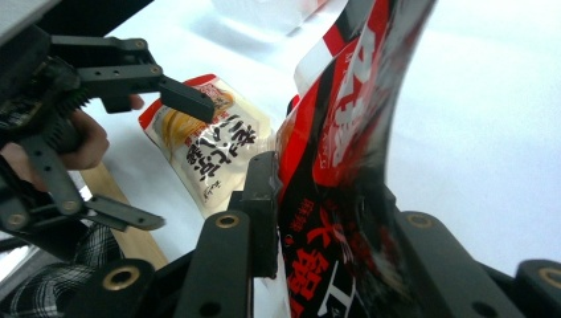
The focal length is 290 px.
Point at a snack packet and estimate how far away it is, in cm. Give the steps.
Position in the image: (209, 150)
Edge pixels: (174, 166), (256, 109)
Size in pixels = sqrt((256 - 174)^2 + (166 - 109)^2) = 100 px
Physical size ≈ 8.8 cm
Distance from the camera = focal length * physical size / size in pixels = 290 * 8.8 / 100 = 25.5 cm
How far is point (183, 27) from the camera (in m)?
0.39
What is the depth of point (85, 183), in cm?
29.0
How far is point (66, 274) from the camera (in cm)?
28.6
